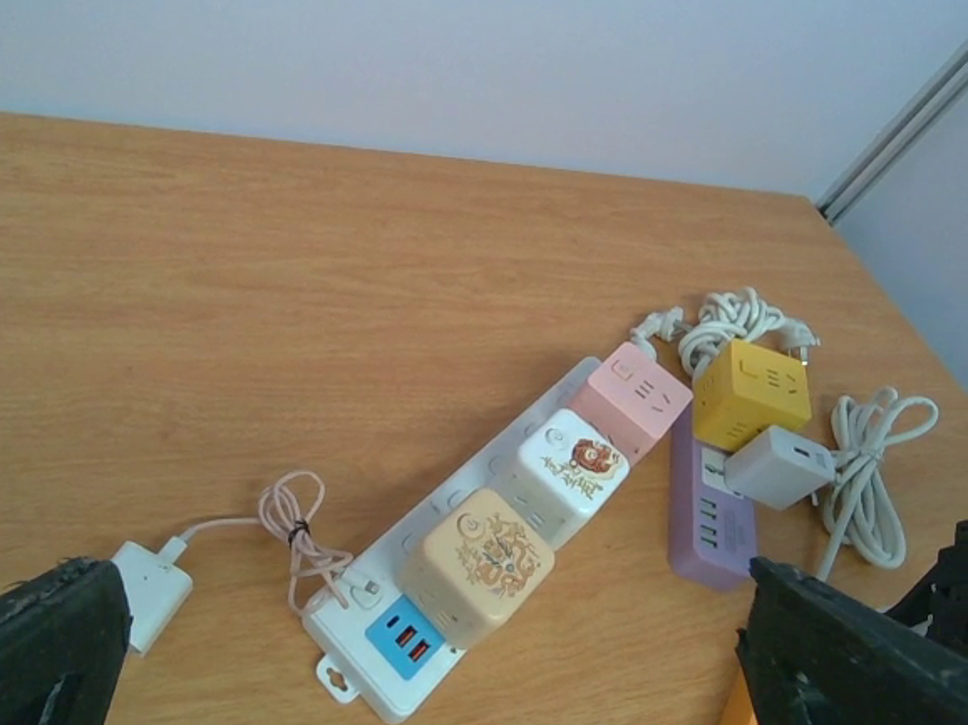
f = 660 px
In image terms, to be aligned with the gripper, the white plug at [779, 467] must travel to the left.
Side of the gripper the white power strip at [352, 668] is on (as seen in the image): left
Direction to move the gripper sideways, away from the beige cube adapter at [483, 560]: left.
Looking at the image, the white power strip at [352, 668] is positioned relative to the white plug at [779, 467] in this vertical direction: down.
